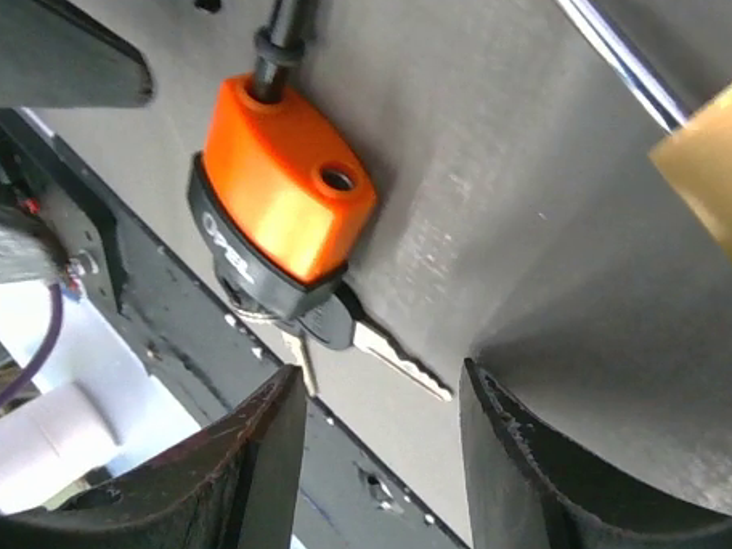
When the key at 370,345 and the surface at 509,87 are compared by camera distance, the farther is the key at 370,345.
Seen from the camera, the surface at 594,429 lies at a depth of 13cm.
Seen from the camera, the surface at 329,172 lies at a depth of 14cm.
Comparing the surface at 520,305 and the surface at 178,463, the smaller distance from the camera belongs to the surface at 178,463.
